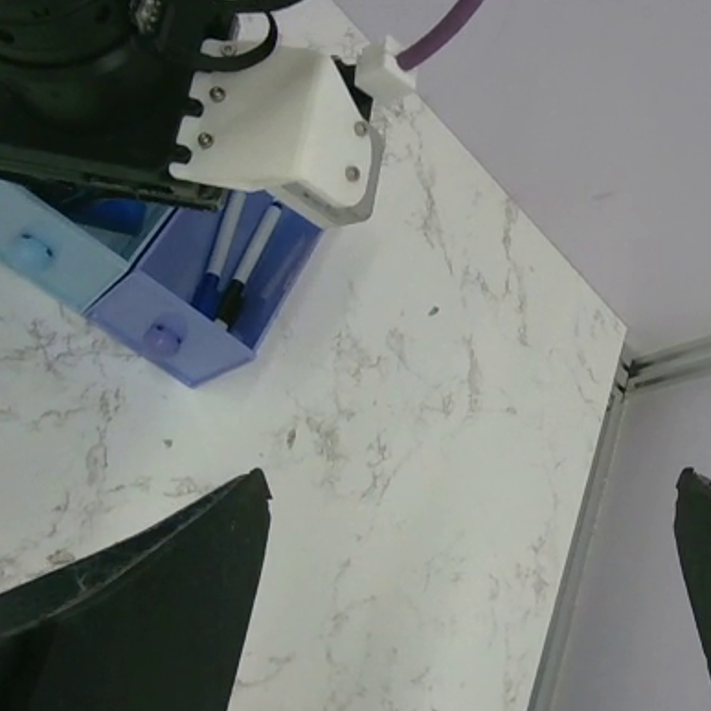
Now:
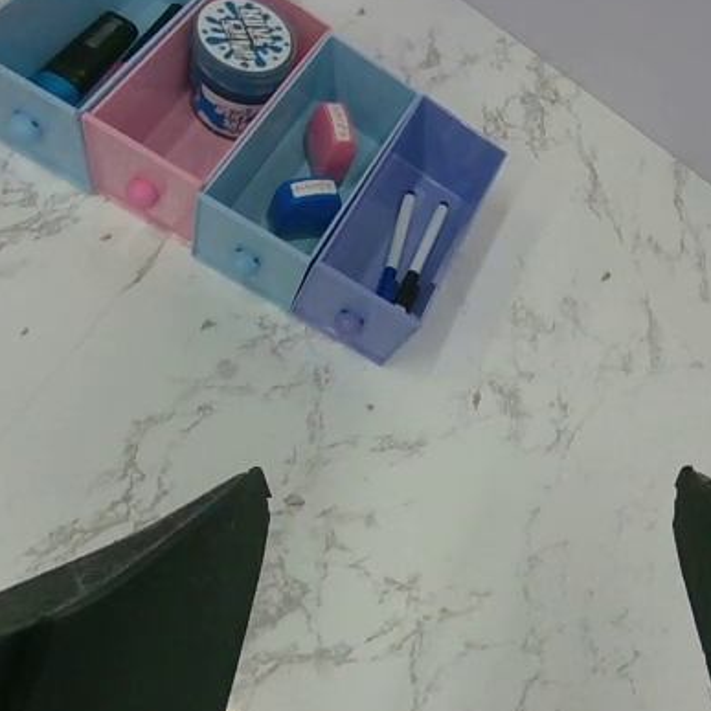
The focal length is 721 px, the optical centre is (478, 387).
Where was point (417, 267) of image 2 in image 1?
[243, 276]
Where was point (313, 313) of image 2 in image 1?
[116, 325]
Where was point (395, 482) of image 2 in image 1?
hidden
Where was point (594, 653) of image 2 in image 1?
out of view
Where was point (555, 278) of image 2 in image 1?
[384, 307]
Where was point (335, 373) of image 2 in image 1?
[127, 400]
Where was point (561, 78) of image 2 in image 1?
[407, 89]
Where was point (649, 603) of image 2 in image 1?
[450, 658]
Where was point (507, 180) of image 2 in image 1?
hidden
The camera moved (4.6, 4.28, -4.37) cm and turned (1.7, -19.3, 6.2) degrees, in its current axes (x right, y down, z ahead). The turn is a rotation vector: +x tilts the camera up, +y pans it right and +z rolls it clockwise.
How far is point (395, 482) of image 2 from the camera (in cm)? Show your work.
Match in image 1: hidden, so can't triangulate
Depth ≈ 48.5 cm
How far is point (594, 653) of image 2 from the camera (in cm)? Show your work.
Match in image 1: out of view, so can't triangulate
Depth ≈ 50.3 cm
